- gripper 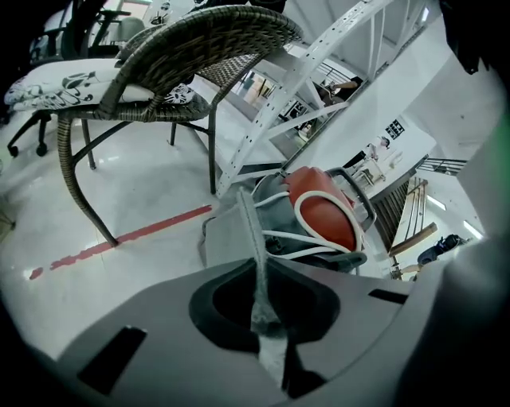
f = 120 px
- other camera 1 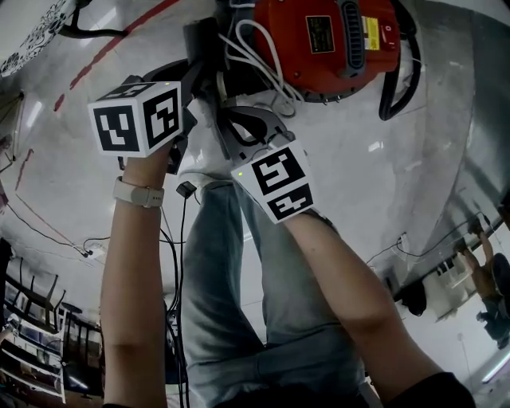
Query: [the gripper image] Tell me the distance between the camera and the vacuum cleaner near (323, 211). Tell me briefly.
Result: 14.9 cm, roughly.
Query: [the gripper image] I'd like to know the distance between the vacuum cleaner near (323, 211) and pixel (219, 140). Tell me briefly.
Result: Close to 56.3 cm.
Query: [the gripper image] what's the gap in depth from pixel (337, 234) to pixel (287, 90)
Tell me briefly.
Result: Around 10.9 cm deeper.
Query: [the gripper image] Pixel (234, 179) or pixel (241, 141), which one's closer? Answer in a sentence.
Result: Pixel (241, 141) is the nearer one.
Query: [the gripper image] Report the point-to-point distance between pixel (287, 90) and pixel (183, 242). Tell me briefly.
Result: Estimated: 56.4 cm.
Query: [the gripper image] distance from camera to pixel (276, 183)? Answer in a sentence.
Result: The depth is 23.7 cm.
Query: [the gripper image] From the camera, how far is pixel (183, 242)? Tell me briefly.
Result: 37.2 cm from the camera.
